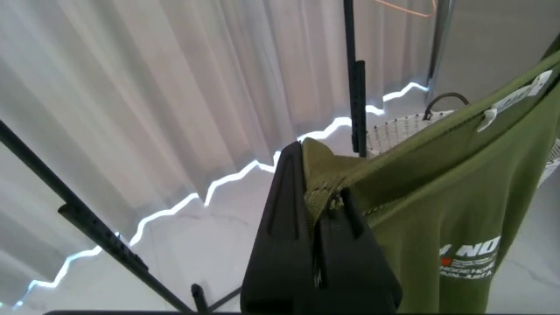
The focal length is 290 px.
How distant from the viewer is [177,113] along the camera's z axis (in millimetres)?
1293

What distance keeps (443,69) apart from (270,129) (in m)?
1.04

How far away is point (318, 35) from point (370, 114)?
649 mm

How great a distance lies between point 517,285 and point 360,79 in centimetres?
88.7

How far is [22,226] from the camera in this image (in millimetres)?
1210

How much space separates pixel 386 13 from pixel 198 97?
3.528ft

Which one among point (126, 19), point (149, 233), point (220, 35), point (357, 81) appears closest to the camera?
point (357, 81)

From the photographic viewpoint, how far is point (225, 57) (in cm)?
125.1

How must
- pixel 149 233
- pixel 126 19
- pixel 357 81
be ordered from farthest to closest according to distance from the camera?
pixel 149 233
pixel 126 19
pixel 357 81

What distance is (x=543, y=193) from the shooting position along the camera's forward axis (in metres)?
1.16

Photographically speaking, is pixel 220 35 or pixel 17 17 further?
pixel 220 35

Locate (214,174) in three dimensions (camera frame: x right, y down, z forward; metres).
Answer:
(-0.355, 0.086, 1.568)

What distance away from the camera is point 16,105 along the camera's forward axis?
97.3 cm

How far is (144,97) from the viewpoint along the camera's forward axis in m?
1.18

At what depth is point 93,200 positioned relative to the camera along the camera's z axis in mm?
1255

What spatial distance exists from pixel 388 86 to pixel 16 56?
1800mm

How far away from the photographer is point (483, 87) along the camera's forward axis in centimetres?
143.8

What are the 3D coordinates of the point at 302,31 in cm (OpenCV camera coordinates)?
(11.0, -61.2, 135.0)

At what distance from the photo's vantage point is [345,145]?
1655 mm

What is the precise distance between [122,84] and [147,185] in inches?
20.05

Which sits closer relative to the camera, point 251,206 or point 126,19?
point 126,19

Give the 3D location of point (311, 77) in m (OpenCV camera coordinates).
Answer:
(0.175, -0.437, 1.516)

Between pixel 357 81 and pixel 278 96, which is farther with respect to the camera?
pixel 278 96
